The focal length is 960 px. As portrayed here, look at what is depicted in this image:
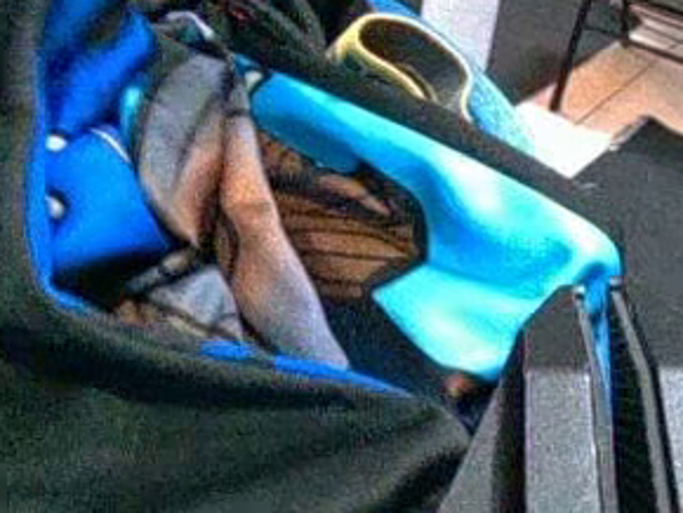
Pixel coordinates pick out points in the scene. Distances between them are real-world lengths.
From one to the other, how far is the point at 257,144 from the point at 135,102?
0.03 m

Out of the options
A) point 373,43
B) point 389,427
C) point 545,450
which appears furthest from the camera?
point 373,43

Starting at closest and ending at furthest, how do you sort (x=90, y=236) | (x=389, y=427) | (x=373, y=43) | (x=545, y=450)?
1. (x=545, y=450)
2. (x=389, y=427)
3. (x=90, y=236)
4. (x=373, y=43)

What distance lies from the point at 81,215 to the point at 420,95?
8.0cm

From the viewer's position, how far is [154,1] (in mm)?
236

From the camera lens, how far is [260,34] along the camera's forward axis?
23.5 centimetres

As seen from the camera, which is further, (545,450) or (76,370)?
(76,370)

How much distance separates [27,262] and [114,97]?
55 mm

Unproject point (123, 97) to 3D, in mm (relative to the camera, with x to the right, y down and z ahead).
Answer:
(-46, -34, 211)

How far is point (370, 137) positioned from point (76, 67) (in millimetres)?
63

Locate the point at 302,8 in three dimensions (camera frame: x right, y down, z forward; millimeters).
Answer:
(-10, -65, 250)

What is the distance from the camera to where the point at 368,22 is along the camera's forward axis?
0.23 meters

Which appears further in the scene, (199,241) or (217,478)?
(199,241)

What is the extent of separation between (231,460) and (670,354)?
0.08 metres

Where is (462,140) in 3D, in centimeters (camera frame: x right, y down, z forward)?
(2.5, -2.5, 19.9)

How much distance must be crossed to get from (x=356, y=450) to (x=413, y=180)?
0.07 m

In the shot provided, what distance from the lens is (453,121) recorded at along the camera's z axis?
204 mm

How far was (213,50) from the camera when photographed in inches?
9.07

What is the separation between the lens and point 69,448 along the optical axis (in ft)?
0.53

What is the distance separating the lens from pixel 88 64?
0.21 m

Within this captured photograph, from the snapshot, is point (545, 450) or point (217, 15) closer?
point (545, 450)

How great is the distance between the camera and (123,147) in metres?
0.20

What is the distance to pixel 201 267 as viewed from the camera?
0.624 feet
